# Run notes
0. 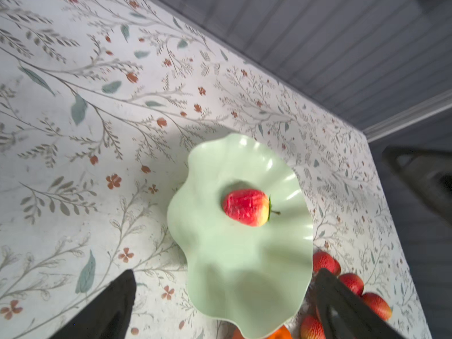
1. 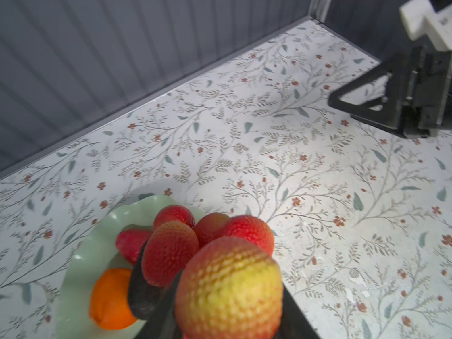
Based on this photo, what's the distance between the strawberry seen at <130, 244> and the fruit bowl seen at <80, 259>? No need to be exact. 71 millimeters
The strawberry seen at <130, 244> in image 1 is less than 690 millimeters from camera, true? Yep
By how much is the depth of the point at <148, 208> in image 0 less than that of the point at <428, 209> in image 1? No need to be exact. 97 millimeters
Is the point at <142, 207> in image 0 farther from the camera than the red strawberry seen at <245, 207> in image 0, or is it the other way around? The red strawberry seen at <245, 207> in image 0
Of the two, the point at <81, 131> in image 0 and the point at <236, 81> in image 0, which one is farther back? The point at <236, 81> in image 0
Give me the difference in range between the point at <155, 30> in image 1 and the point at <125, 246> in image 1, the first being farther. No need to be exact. 135 millimeters
